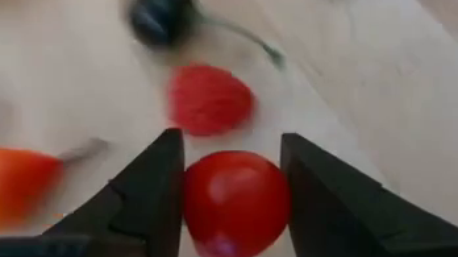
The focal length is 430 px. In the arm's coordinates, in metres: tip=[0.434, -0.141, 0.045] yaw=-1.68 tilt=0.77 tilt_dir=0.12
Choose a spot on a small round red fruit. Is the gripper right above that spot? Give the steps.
Small round red fruit: pixel (236, 207)
Where the gripper would land: (232, 149)
Error right in the image ≈ 0.003 m
Error up in the image ≈ -0.016 m
Image right, in the arm's axes = (cos(yaw), sin(yaw)) = (cos(-1.68), sin(-1.68)) = (-0.109, -0.994)
Image up, in the arm's axes = (-sin(yaw), cos(yaw)) = (0.994, -0.109)
Move = error right × image right + error up × image up = 0.003 × (-0.109, -0.994) + (-0.016) × (0.994, -0.109) = (-0.016, -0.001) m
New position = tip + move = (0.434, -0.141) + (-0.016, -0.001) = (0.418, -0.142) m
Distance to move = √((-0.016)² + (-0.001)²) = 0.016 m
Lined up (within 0.02 m)? 0.016 < 0.02, so yes
